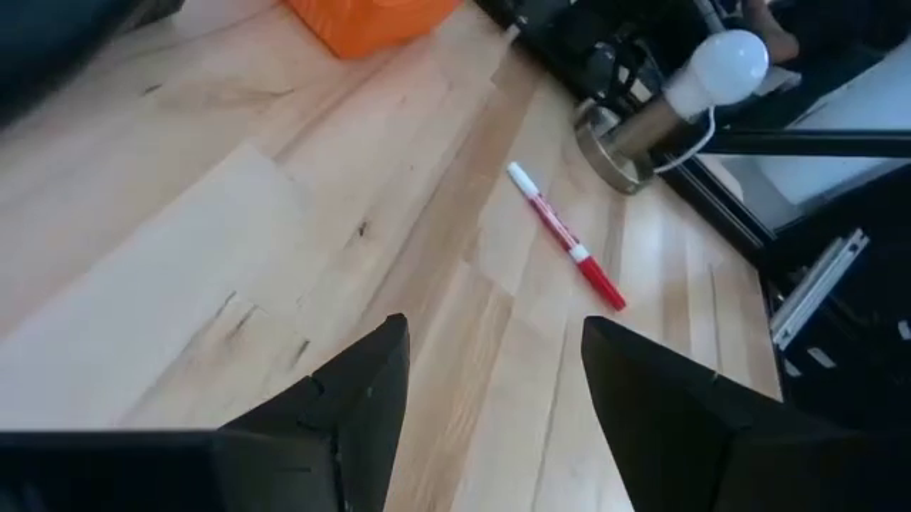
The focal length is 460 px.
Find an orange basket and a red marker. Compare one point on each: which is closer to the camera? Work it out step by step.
Orange basket: pixel (359, 26), depth ≈ 27.1 cm
Red marker: pixel (587, 263), depth ≈ 34.2 cm
Compare the depths: 27.1 < 34.2
Answer: orange basket
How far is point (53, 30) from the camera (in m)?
0.182
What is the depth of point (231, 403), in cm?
17.4
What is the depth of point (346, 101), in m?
0.285
